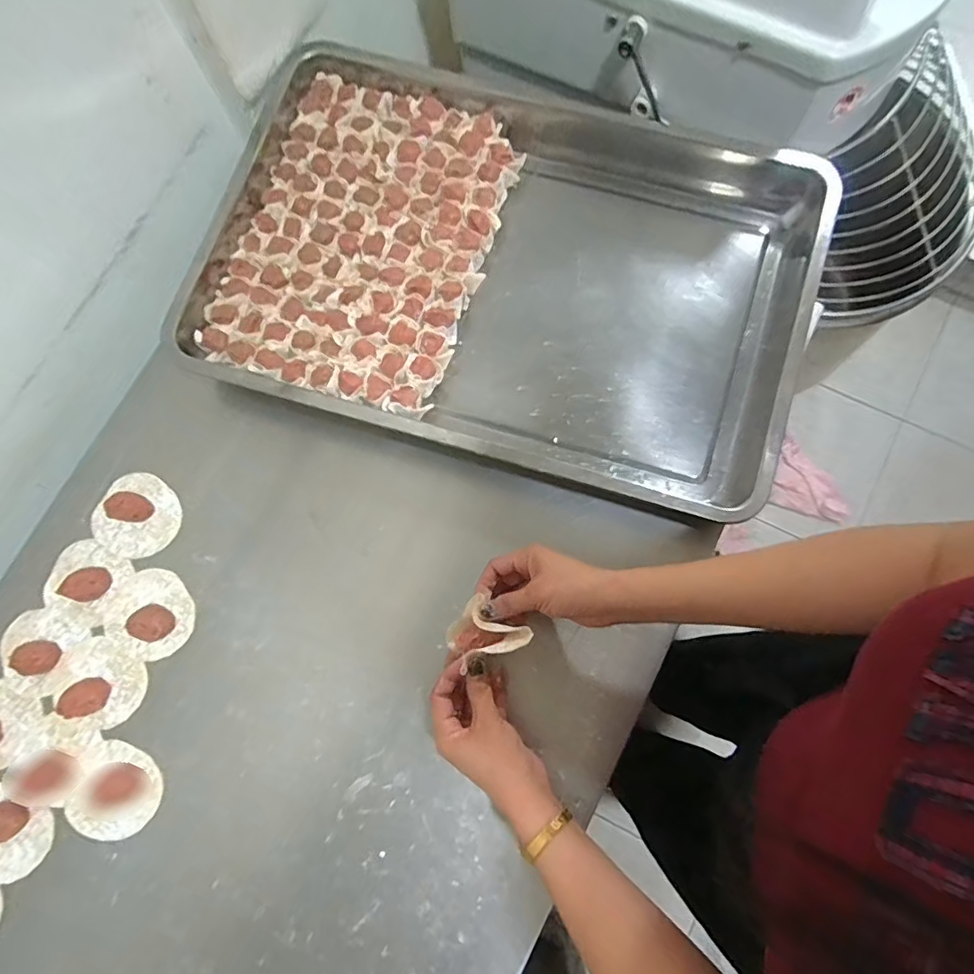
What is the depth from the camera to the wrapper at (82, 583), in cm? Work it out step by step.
Opposite edges: (104, 546), (65, 615)
Real size across the line of sight ~ 7.5 cm
Size in the image = sqrt((104 - 65)**2 + (615 - 546)**2) = 79 px
Focal length ~ 550 px
Depth = focal length * real size / size in the image = 550 * 7.5 / 79 = 52.2 cm
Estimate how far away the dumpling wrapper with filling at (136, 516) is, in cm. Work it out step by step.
Opposite edges: (90, 517), (182, 517)
Real size across the line of sight ~ 9.0 cm
Size in the image = 182 - 90 = 92 px
Depth = focal length * real size / size in the image = 550 * 9.0 / 92 = 53.8 cm
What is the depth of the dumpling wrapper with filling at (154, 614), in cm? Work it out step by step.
Opposite edges: (102, 616), (195, 616)
Real size across the line of sight ~ 8.8 cm
Size in the image = 195 - 102 = 93 px
Depth = focal length * real size / size in the image = 550 * 8.8 / 93 = 52.0 cm
